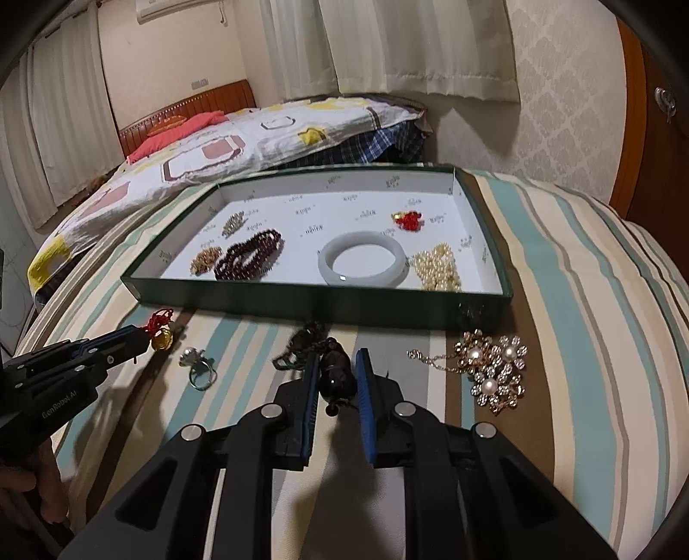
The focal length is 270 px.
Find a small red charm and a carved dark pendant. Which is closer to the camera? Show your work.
Small red charm: pixel (408, 221), depth ≈ 23.8 cm
Carved dark pendant: pixel (333, 377), depth ≈ 10.9 cm
Depths: 10.9 < 23.8
Closer to the camera: carved dark pendant
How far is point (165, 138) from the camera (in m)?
1.494
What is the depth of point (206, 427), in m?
0.131
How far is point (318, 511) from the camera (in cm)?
9.4
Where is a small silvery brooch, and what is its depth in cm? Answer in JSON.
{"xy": [232, 224], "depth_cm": 29.3}
